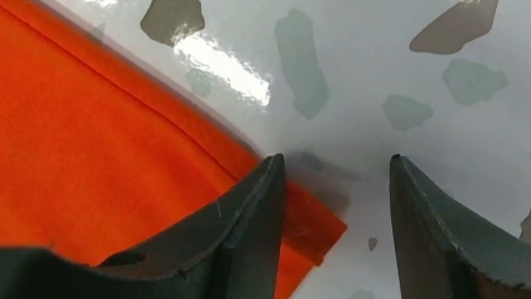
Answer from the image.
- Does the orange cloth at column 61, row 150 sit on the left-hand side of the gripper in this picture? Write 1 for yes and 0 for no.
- 1
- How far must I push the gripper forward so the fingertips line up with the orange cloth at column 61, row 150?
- 0.7 centimetres.
